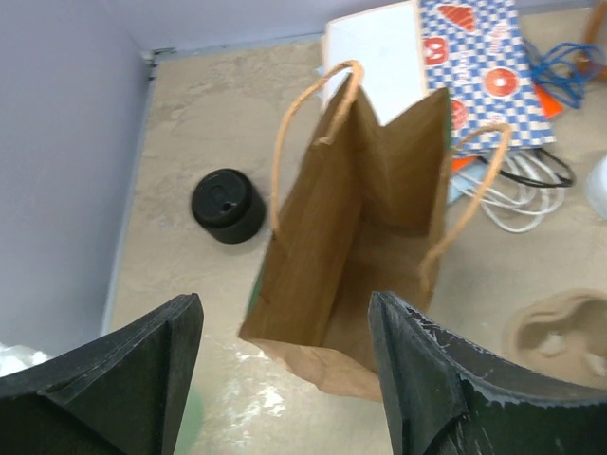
[request] How far is the bag at <301, 322> displaced sideways from the gripper fingers? I need it in m. Number only. Use signs: + is right.
[reply] +0.001
[request] What's the approach distance from the fingertips to the black lid at <228, 208>? I need it in m. Number only.
[reply] 0.288
[request] How far is the black lid at <228, 208> laterally from where the fingertips are? I need it in m. Number only. Count right as positive.
[reply] -0.094
[request] What is the projected distance from the fingertips to the bag at <301, 322> along the approach direction? I need it in m. Number only.
[reply] 0.104
